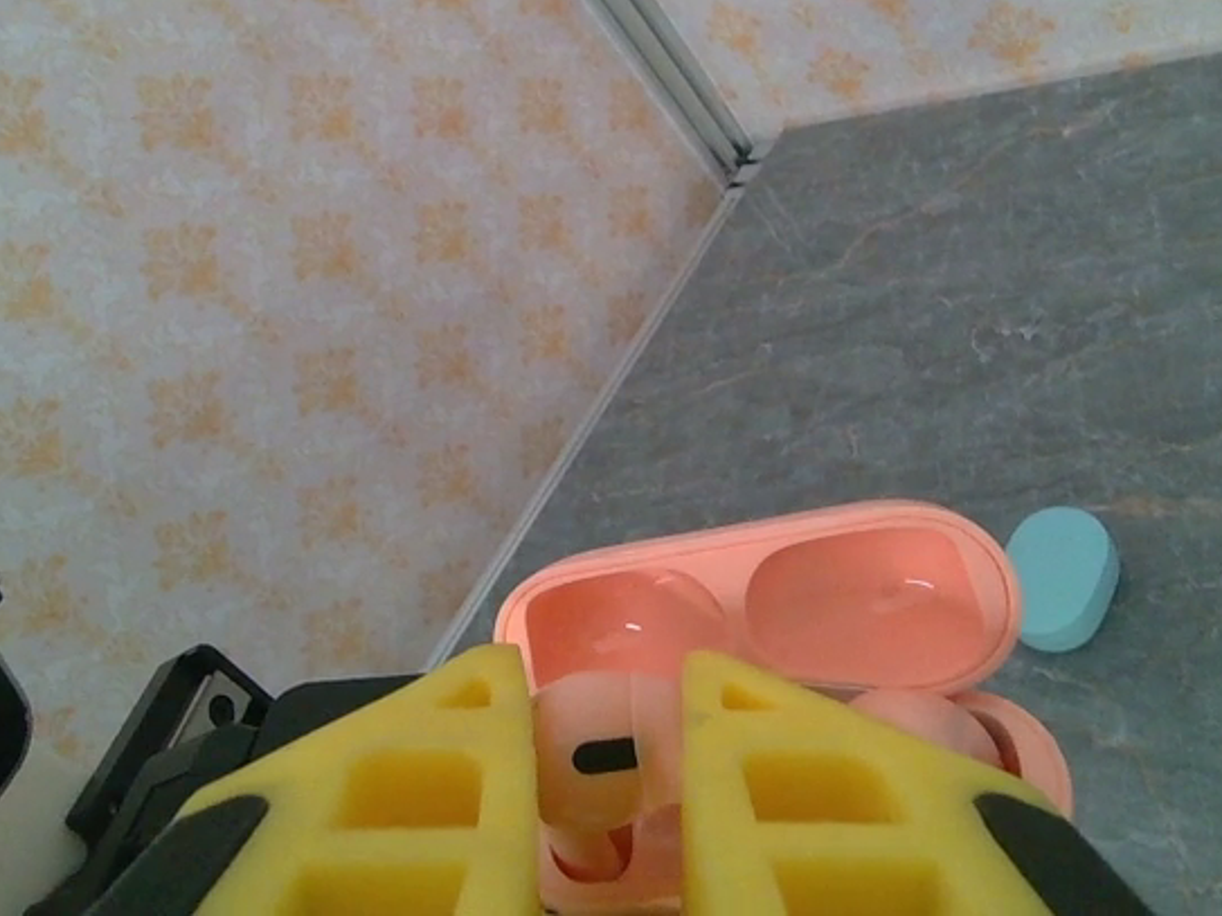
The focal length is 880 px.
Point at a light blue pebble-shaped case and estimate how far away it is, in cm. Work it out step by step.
Pixel: (1061, 550)
Opposite edges: (1055, 507), (1076, 647)
Size in the image = sqrt((1076 - 1055)^2 + (647 - 507)^2) = 142 px
Real size: about 5.7 cm
Distance = focal length * real size / size in the image = 880 * 5.7 / 142 = 35.3 cm
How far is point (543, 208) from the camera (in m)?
0.73
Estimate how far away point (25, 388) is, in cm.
51.4
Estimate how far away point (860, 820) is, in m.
0.07
